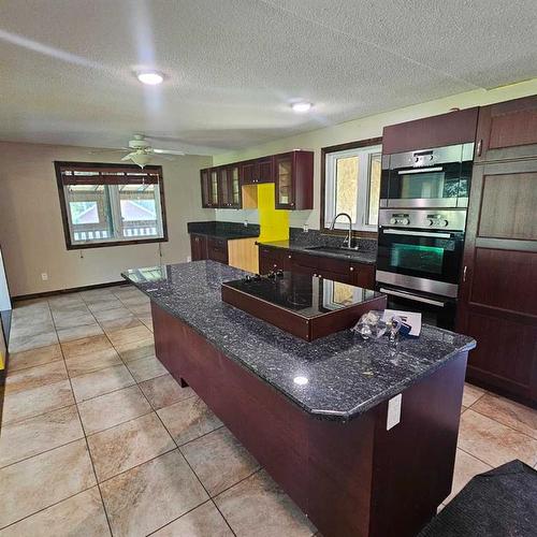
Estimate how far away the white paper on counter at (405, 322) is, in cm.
156.7
